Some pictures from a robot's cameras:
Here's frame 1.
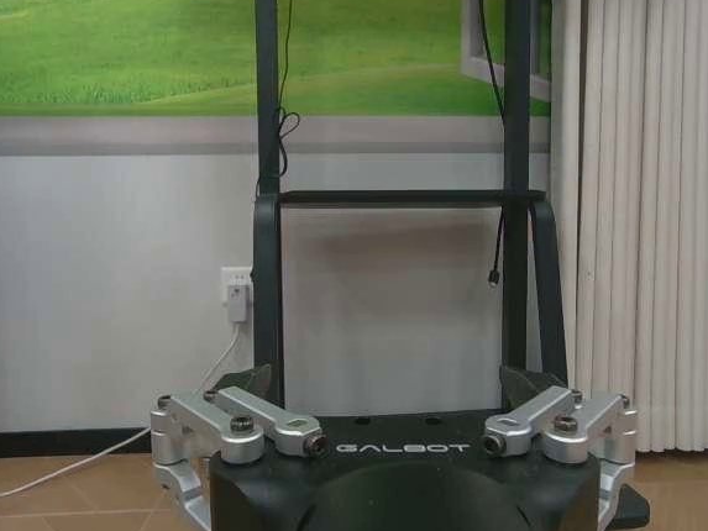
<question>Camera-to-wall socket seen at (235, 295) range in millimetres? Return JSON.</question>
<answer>{"answer_mm": 1091}</answer>
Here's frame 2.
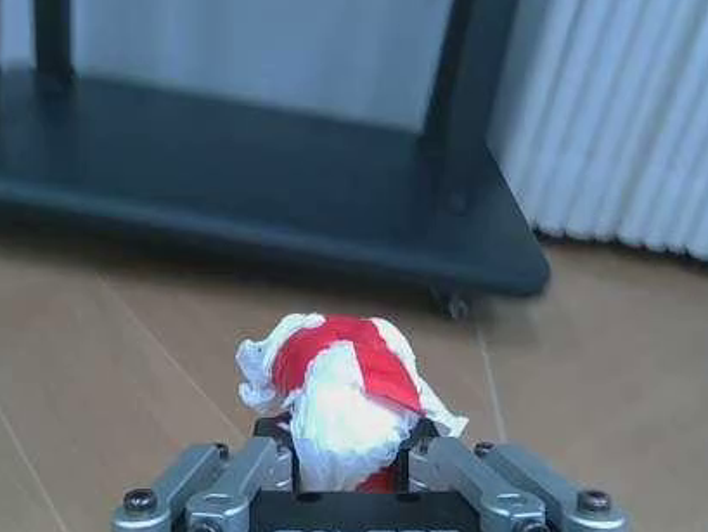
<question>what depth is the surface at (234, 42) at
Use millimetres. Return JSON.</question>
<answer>{"answer_mm": 986}</answer>
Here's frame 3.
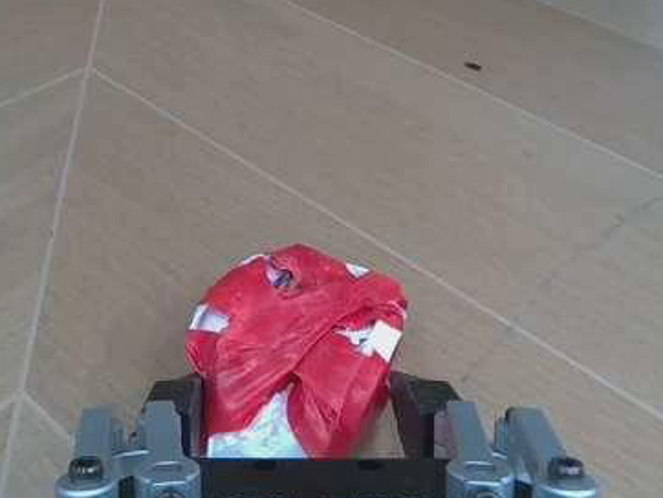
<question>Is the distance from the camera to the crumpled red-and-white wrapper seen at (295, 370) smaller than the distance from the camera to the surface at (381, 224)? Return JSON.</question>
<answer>{"answer": true}</answer>
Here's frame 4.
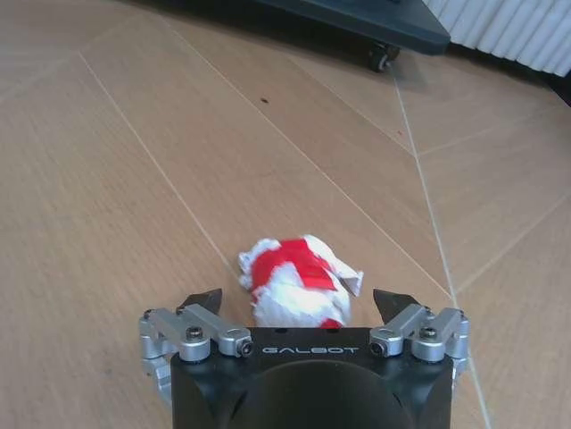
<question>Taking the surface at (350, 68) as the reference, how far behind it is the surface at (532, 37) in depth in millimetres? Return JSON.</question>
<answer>{"answer_mm": 170}</answer>
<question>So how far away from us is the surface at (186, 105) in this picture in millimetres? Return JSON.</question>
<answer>{"answer_mm": 369}</answer>
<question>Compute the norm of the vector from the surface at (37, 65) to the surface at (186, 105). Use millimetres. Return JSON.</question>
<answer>{"answer_mm": 151}</answer>
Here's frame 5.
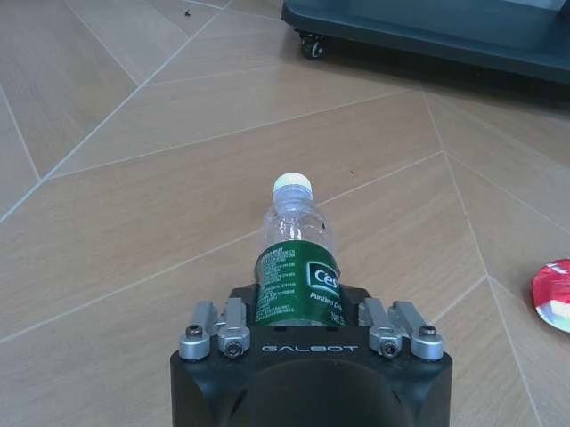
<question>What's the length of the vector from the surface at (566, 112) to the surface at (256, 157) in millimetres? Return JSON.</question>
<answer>{"answer_mm": 598}</answer>
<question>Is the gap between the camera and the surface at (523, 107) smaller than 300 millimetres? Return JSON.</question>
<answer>{"answer": false}</answer>
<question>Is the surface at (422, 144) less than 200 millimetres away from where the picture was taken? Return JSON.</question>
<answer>{"answer": false}</answer>
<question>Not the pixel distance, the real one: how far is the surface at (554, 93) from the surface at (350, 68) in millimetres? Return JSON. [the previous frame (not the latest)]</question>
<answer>{"answer_mm": 553}</answer>
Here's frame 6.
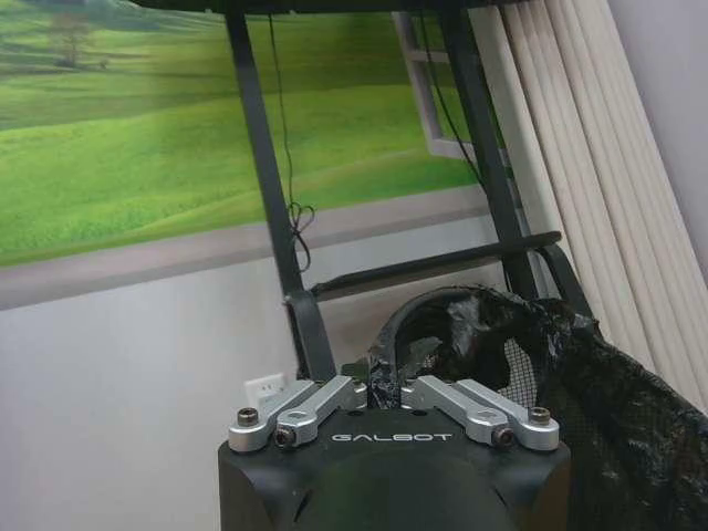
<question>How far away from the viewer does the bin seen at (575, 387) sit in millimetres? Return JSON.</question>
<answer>{"answer_mm": 297}</answer>
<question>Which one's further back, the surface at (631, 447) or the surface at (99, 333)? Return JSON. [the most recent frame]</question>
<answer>{"answer": "surface at (99, 333)"}</answer>
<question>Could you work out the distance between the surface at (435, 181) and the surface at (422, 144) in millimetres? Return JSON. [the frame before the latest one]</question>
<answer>{"answer_mm": 79}</answer>
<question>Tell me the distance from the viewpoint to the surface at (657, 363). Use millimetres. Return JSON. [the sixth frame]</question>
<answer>{"answer_mm": 1005}</answer>
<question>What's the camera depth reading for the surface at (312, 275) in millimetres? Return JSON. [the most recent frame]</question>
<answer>{"answer_mm": 1011}</answer>
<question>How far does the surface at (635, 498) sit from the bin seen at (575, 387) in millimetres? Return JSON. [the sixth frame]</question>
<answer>{"answer_mm": 73}</answer>
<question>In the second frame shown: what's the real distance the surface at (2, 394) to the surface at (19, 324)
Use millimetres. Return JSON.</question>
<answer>{"answer_mm": 87}</answer>
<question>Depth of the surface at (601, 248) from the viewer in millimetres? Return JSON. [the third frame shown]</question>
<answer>{"answer_mm": 322}</answer>
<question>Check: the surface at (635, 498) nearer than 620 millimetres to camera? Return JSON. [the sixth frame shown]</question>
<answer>{"answer": true}</answer>
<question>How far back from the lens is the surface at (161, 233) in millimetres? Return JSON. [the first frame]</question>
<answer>{"answer_mm": 1106}</answer>
